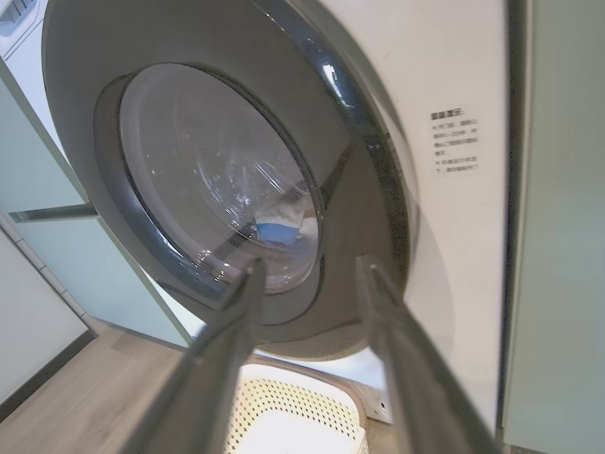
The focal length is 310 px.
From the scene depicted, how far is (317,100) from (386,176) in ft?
0.23

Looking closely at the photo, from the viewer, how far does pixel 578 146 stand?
178 mm

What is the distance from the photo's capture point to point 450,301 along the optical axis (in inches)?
11.65

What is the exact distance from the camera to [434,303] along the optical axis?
30.7 cm

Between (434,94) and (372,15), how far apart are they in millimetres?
65

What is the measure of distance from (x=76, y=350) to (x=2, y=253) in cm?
39.1

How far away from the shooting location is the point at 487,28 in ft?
0.55

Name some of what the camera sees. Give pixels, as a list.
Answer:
- glass porthole [214,182]

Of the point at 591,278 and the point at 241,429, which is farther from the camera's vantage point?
the point at 241,429

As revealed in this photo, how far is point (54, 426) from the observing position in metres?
0.79

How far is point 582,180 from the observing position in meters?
0.19

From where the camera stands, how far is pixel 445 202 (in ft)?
0.79

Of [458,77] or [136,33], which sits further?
[136,33]

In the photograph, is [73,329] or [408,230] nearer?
[408,230]

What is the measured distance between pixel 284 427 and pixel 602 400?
1.668 feet

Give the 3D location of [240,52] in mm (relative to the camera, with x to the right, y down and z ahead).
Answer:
(-44, -124, 219)

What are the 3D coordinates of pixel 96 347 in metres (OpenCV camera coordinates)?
(-0.687, 0.402, 1.030)

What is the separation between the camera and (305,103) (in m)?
0.21
